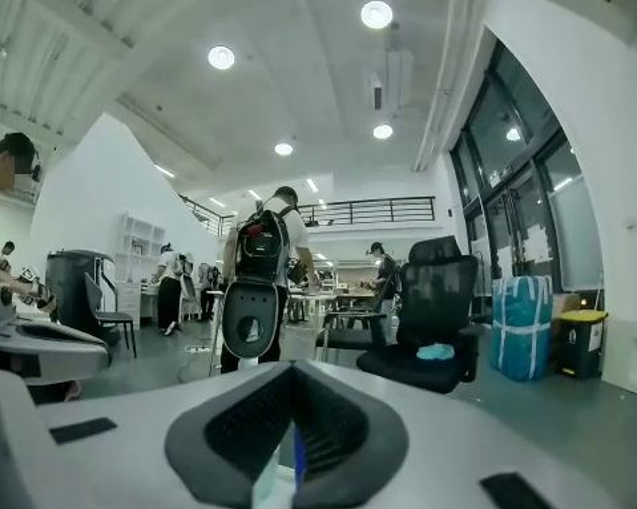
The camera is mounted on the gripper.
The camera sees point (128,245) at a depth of 2.33 metres.
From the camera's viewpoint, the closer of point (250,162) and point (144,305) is point (144,305).
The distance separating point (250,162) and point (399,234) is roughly 5.00 metres.
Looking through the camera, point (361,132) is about 5.00 metres away.
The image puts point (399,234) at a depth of 5.23 metres.
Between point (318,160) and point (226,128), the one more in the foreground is point (226,128).
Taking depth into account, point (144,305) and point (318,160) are 5.69 metres apart.
